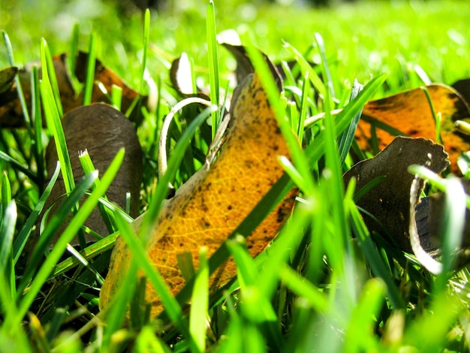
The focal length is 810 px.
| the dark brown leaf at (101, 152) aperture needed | 1.1 in. |
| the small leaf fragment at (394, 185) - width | 1.0 in. |
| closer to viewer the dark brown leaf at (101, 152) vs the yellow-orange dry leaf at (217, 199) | The yellow-orange dry leaf. |
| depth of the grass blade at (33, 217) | 8.1 in. |
